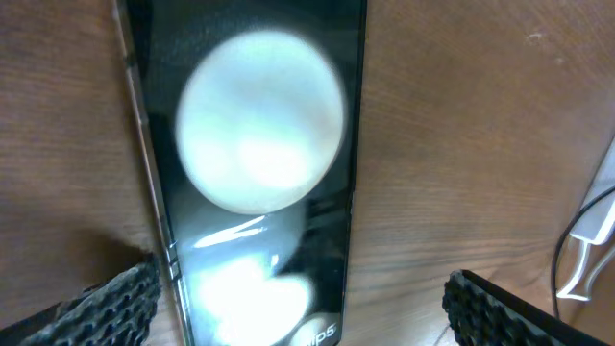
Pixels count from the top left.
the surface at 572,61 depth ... 8.9 inches
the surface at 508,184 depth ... 9.1 inches
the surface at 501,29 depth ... 6.4 inches
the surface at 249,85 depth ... 3.5 inches
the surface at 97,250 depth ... 3.4 inches
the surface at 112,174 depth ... 3.3 inches
